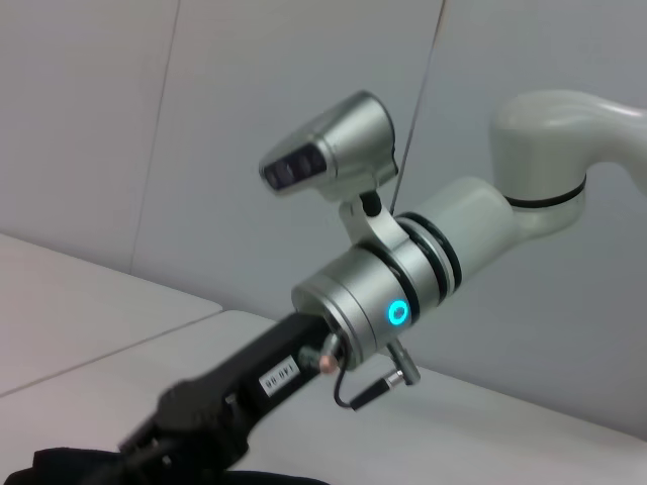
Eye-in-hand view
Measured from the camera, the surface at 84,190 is 0.99 m away.
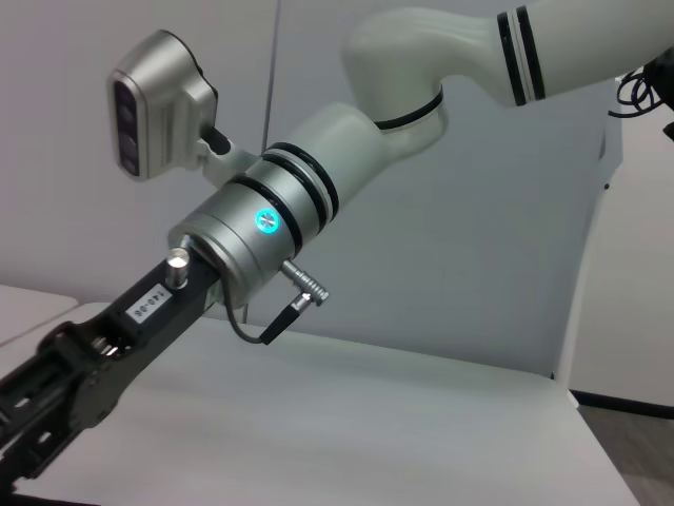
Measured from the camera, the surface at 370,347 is 0.79 m away.
